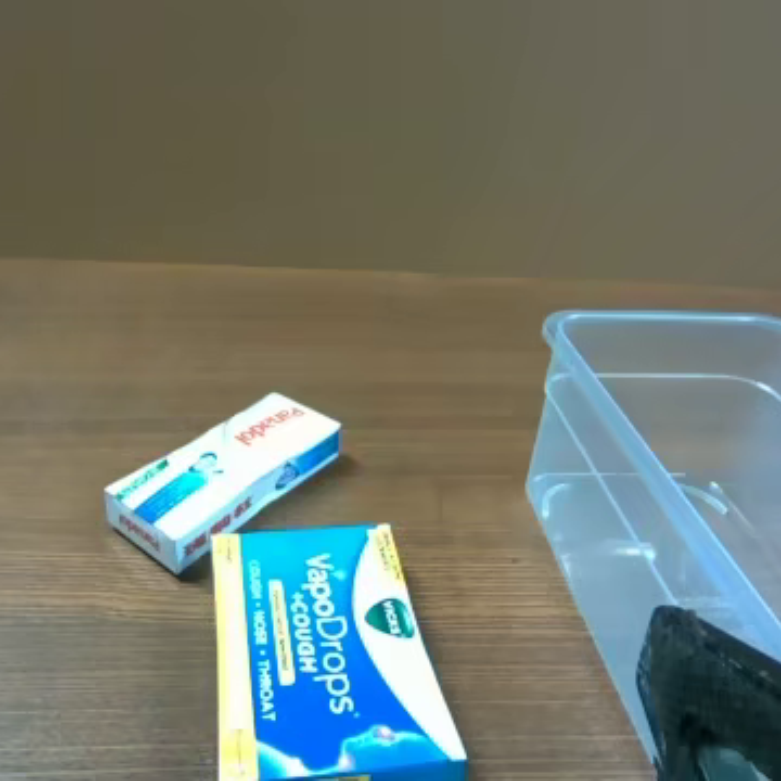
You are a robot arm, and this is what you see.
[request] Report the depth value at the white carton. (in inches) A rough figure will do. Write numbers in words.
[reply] thirteen inches
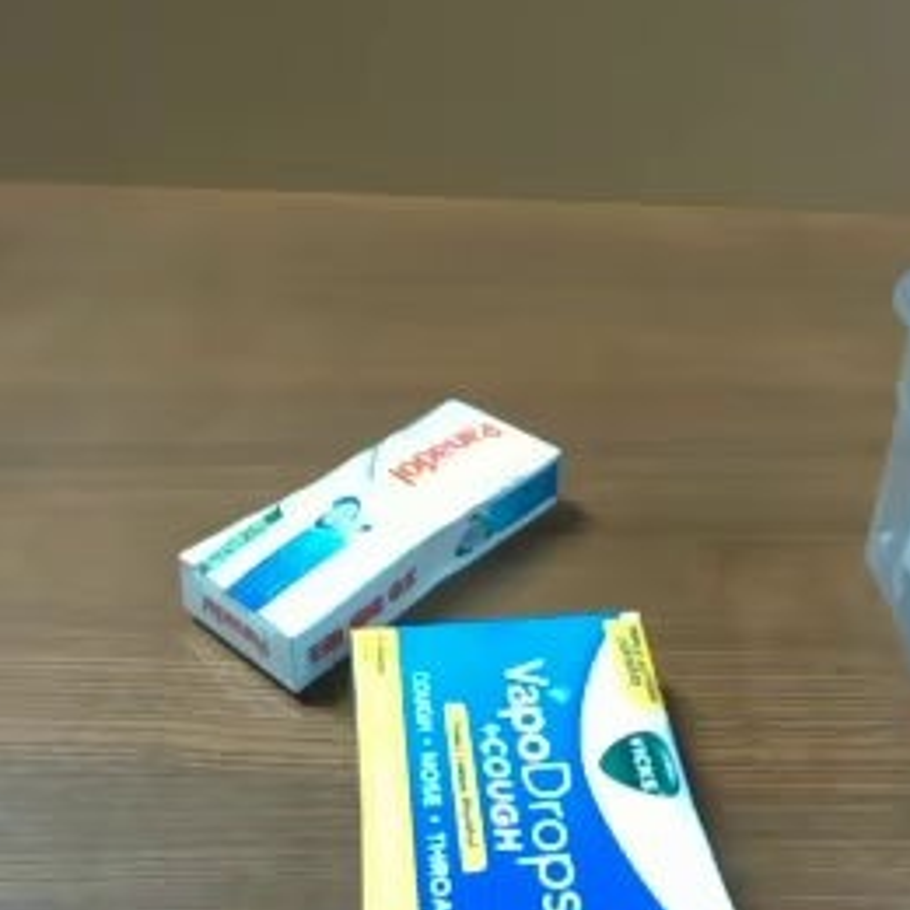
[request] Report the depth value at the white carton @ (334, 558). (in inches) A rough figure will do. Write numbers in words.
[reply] thirteen inches
